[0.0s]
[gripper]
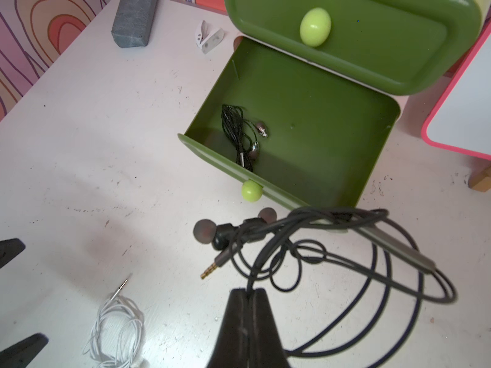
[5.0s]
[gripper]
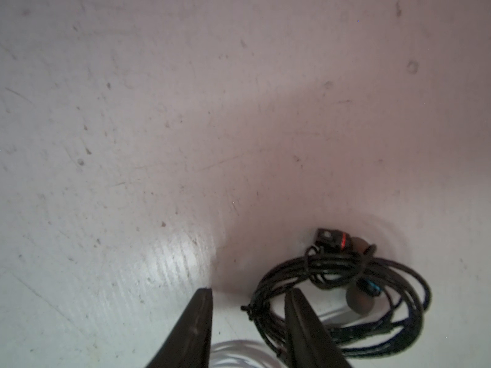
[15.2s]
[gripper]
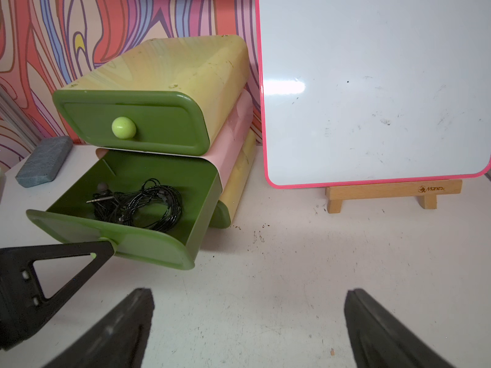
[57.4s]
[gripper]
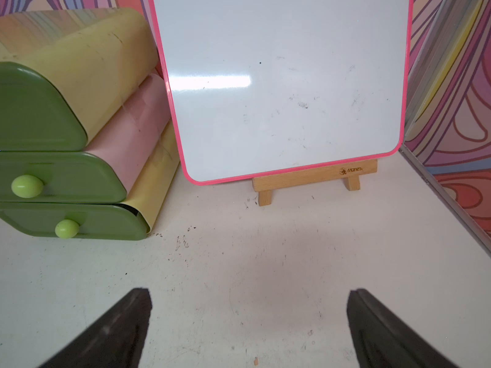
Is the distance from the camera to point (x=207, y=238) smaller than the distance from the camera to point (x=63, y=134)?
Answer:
Nope
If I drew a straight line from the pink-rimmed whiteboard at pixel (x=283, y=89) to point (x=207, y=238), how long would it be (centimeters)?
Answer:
22.9
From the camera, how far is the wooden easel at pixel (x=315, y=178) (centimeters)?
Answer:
30.8
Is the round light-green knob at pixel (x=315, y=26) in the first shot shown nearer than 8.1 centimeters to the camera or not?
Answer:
Nope
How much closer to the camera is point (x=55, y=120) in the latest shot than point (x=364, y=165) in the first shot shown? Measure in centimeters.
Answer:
4.6
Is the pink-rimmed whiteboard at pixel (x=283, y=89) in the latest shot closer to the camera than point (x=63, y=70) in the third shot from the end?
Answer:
Nope
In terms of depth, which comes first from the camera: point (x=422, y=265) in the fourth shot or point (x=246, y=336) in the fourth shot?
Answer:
point (x=246, y=336) in the fourth shot
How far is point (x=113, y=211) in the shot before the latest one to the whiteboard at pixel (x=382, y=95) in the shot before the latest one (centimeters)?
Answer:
41.7
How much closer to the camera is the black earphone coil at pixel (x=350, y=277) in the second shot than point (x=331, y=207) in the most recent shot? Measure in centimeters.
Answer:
24.3
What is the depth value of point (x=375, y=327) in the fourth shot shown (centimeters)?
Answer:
7.4
